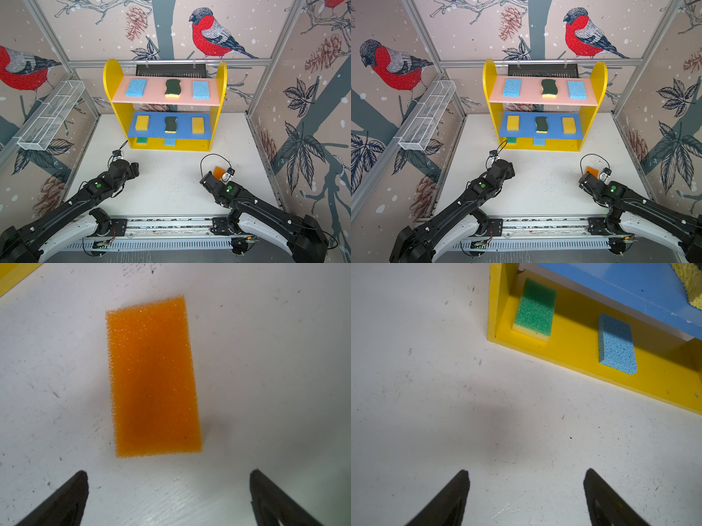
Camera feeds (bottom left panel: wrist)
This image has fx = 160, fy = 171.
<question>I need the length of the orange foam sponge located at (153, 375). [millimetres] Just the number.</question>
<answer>113</answer>
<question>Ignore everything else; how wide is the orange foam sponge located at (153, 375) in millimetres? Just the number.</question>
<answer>68</answer>
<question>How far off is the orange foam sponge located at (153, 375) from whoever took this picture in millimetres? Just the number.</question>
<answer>130</answer>
